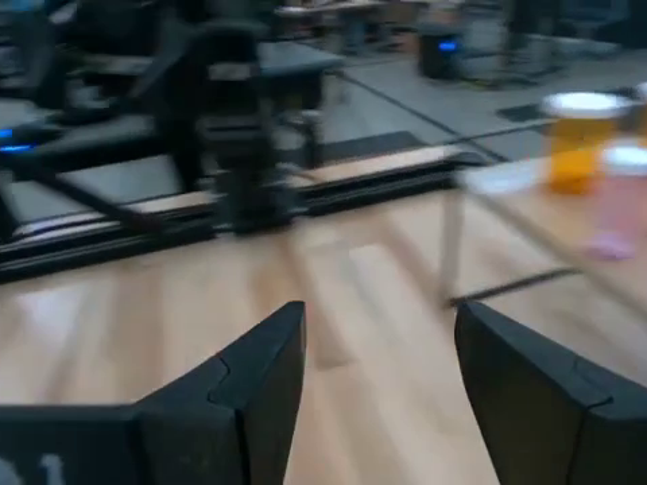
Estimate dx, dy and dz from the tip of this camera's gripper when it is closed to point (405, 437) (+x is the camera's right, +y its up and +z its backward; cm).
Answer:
(4.8, -13.1, -22.2)

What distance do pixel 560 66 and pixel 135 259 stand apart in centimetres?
526.8

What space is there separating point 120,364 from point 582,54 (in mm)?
6084

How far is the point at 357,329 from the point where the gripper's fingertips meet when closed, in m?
0.336

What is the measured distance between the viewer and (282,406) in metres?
0.080

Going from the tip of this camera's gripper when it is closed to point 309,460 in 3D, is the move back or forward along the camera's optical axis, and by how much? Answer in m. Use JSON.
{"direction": "forward", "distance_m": 0.215}

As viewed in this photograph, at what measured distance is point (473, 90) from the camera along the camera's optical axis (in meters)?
4.204

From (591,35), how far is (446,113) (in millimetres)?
2520

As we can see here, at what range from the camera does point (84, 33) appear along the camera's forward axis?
29.0 centimetres

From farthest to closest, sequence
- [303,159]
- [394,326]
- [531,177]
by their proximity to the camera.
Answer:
[303,159], [394,326], [531,177]

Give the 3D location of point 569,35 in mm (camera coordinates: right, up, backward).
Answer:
(2779, 2336, -4774)

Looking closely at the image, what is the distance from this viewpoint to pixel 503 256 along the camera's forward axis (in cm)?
51.7

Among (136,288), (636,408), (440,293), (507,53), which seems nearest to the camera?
(636,408)

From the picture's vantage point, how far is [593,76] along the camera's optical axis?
4.255m

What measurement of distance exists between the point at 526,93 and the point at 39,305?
437.0 cm

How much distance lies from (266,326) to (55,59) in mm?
274

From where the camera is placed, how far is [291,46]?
1.201m

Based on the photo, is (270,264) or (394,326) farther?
(270,264)

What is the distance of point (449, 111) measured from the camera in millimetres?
3757

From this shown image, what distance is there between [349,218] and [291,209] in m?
0.084

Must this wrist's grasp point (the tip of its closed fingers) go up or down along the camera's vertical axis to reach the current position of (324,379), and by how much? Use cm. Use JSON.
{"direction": "down", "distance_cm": 10.3}

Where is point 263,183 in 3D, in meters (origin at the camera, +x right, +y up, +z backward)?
(-0.081, 0.080, -0.600)

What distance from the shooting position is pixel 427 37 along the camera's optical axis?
4566 mm

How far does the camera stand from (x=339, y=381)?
383 millimetres

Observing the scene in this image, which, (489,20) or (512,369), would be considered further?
(489,20)

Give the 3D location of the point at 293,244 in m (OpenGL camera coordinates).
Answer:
(-0.040, -0.003, -0.588)

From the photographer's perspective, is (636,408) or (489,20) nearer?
(636,408)
